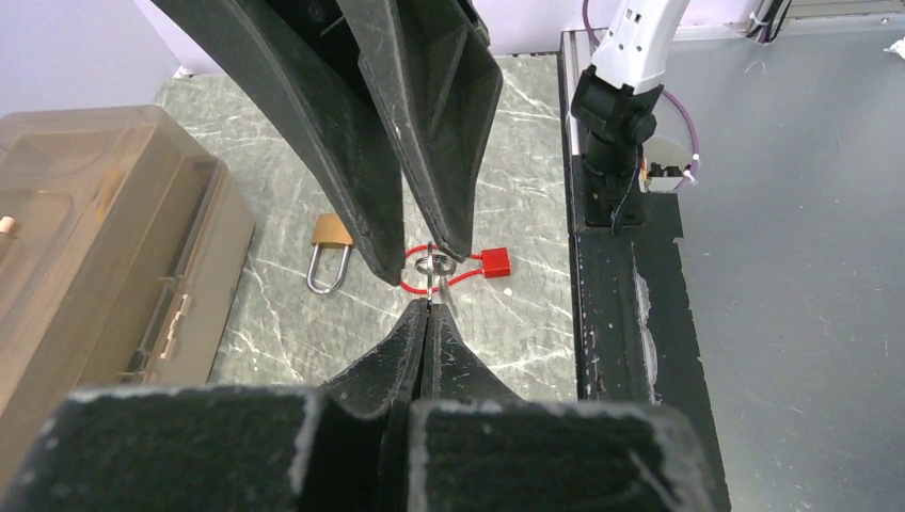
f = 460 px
How far should I advance the hand so its fingertips are level with the brown translucent toolbox near column 124, row 244?
A) 196 mm
B) 288 mm
C) 133 mm
A)
How far should the hand move laterally to line up with the brown translucent toolbox near column 124, row 244?
A) 302 mm to the left
B) 302 mm to the right
A)
